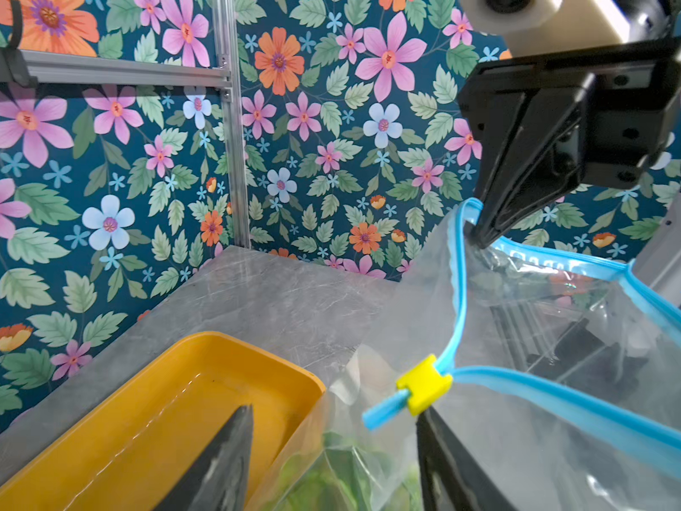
<question>Judging by depth only, is point [5, 323] nearer to the viewer than point [73, 267]? Return a boolean.</question>
<answer>true</answer>
<question>Judging by depth only, is point [205, 116] nearer to the viewer than point [15, 238]? Return a boolean.</question>
<answer>false</answer>
<question>Judging by depth only, is point [558, 51] nearer to the viewer than point [196, 55]? Return a boolean.</question>
<answer>true</answer>
<question>From the camera's point of view, is point [219, 269] more than 100 cm away? Return a boolean.</question>
<answer>false</answer>
